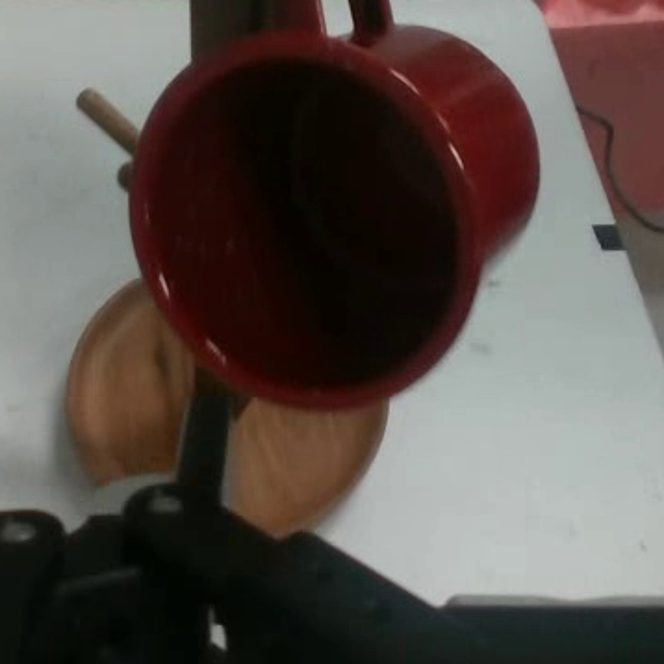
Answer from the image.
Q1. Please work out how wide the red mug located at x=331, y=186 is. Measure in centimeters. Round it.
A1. 10 centimeters

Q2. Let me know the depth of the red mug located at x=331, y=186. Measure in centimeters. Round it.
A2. 37 centimeters

